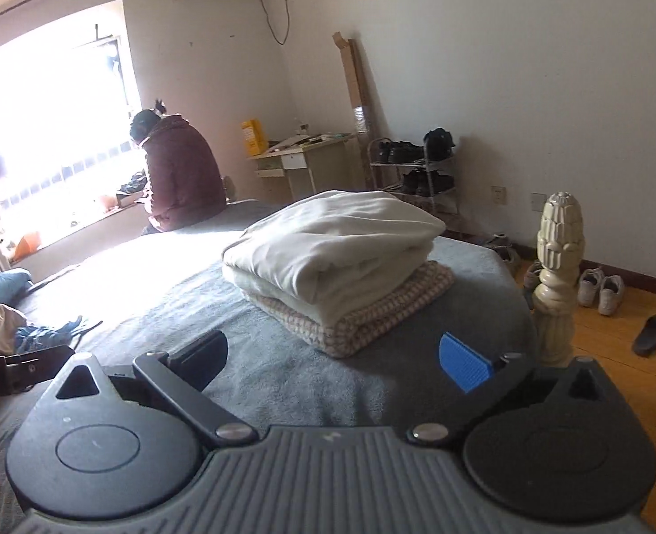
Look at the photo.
Question: Distance to the carved cream bedpost at column 555, row 267 exceeds distance to the smooth white garment at column 336, row 245 by how much, in inches? Roughly is fine. Number only.
Answer: 2

Question: How much more distant than the pink-and-white knit at column 371, row 311 is the spot at column 173, row 25, in inches? Roughly is fine. Number only.
Answer: 59

Question: The spot at column 122, row 177 is how far from the camera, in inches? Roughly is fine. Number only.
Answer: 105

Question: Who is nearer to the camera, the spot at column 214, row 389 or the spot at column 191, row 2?
Answer: spot at column 214, row 389

Question: Which one is more distant from the lens: the spot at column 72, row 78 or the spot at column 295, row 283?
Answer: spot at column 72, row 78

Question: Is it more than 55in from the camera to the spot at column 289, row 198? Write 1 for yes and 0 for no.
Answer: 1

Question: What's the straight distance from the pink-and-white knit at column 371, row 311 over to the spot at column 122, row 177, in inches? Roughly is fine. Number only.
Answer: 125

